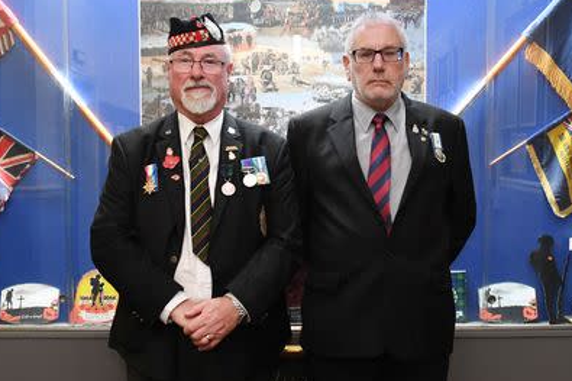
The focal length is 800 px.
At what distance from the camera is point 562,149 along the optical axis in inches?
113

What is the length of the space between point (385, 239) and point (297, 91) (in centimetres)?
82

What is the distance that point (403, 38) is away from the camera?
2325mm

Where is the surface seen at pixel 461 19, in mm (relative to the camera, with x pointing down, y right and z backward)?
(-610, 629, -2878)

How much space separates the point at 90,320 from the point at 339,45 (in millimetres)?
1320

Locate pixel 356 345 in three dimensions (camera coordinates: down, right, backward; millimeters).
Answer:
(445, 204, -2261)

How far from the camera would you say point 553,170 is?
2879 mm

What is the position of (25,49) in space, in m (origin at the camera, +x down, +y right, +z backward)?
(-0.49, -0.92, -2.88)

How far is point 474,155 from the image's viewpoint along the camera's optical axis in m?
2.88

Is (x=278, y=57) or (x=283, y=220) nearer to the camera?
(x=283, y=220)

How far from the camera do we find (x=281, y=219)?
230 centimetres

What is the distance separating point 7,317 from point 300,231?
47.1 inches

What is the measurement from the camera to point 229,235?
2270 mm

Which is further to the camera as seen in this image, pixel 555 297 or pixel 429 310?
pixel 555 297

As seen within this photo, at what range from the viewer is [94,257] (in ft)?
7.49

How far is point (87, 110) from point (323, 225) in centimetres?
105

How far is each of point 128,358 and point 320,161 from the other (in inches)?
31.6

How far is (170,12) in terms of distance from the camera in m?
2.88

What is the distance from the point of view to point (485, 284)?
2877 millimetres

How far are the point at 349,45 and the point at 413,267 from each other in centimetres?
67

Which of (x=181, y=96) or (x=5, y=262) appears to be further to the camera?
(x=5, y=262)
